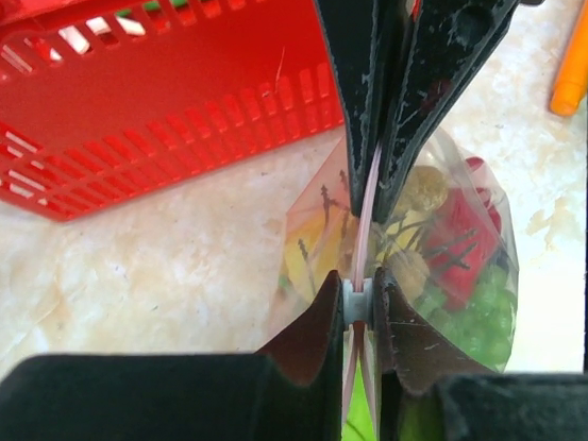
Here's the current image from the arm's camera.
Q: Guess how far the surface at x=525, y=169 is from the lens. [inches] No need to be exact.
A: 16 in
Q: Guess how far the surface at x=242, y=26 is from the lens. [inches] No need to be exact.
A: 12 in
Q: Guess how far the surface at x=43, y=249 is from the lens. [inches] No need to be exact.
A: 18 in
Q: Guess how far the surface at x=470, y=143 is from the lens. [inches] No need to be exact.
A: 17 in
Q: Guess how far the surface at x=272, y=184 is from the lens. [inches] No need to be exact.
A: 18 in
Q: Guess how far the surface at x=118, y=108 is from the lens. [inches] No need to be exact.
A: 13 in
